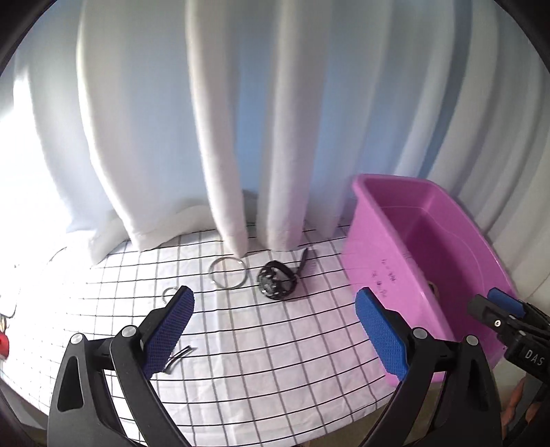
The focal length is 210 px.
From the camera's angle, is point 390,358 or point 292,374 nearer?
point 390,358

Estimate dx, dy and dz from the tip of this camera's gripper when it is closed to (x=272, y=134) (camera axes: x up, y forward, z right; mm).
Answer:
(164, 139, -5)

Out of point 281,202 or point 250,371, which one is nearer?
point 250,371

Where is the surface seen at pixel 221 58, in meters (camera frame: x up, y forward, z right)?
(0.201, 0.183, -0.065)

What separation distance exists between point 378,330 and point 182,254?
40.8 centimetres

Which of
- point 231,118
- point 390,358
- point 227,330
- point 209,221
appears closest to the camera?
point 390,358

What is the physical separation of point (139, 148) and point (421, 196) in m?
0.549

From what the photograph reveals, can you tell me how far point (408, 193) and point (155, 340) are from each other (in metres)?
0.458

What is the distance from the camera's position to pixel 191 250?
419mm

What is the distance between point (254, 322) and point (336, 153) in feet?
1.063

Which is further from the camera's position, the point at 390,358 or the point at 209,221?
the point at 209,221

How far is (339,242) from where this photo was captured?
47.4 centimetres

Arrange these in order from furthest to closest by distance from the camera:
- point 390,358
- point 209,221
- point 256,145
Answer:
1. point 209,221
2. point 256,145
3. point 390,358

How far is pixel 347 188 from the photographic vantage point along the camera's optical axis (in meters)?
0.382

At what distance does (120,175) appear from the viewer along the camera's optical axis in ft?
0.854

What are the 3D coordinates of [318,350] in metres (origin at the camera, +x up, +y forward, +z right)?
(-0.200, 0.303, 0.070)

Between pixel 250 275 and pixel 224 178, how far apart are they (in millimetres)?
193

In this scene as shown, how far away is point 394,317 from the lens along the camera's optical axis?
0.256 feet

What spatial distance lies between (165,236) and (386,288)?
42.3 cm

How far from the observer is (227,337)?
304 millimetres

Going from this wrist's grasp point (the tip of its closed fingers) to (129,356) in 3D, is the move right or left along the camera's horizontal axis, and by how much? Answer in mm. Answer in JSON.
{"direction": "left", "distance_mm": 51}

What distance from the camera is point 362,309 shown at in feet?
0.337

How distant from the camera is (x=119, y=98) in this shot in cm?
19.2

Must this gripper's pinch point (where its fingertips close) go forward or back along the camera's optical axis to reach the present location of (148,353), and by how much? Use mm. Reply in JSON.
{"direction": "back", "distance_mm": 71}

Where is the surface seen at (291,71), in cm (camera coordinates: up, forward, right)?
(18.8, 20.1, 1.8)

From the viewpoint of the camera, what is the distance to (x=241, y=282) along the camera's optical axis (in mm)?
384

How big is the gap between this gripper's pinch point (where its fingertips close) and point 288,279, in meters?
0.275
